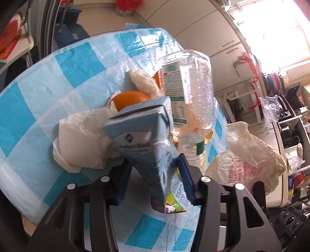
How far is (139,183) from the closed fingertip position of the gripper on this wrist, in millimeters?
41

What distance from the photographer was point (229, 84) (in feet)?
3.173

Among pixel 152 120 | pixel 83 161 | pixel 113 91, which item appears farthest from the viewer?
pixel 113 91

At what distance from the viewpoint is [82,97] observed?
0.381 feet

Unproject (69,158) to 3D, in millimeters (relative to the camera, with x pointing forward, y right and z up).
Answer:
(78, -70, -27)

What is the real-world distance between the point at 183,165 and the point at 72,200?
90 mm

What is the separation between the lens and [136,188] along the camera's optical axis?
13.1cm

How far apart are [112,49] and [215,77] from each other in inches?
45.26

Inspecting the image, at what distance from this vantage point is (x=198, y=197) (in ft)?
0.204

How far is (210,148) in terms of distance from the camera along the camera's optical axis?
0.944 feet

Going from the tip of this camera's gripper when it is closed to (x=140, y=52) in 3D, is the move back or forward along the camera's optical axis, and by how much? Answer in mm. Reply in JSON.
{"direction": "forward", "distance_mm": 67}

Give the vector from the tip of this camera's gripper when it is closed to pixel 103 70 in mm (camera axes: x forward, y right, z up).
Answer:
(10, -69, 111)

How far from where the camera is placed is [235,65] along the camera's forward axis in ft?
2.490

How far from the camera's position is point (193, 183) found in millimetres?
73

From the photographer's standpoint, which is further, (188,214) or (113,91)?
(188,214)

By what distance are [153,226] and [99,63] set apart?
0.248 meters

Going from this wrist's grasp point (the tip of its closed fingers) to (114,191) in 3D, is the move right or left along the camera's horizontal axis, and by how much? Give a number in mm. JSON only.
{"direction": "left", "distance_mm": 25}

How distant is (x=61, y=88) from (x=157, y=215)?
209mm

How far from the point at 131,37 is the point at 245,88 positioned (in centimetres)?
106.1

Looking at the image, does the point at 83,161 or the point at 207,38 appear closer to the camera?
the point at 83,161

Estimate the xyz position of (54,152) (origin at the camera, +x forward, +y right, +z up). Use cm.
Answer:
(7.5, -8.6, -2.3)

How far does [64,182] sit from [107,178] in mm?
59

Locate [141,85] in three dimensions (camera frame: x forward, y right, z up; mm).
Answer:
(153, -17, 55)

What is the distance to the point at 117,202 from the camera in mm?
61

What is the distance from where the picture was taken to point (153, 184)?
8.7cm

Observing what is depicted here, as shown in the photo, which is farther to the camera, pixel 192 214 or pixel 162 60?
pixel 192 214

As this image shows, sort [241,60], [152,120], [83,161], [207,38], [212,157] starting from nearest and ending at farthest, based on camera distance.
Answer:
[152,120] → [83,161] → [212,157] → [241,60] → [207,38]
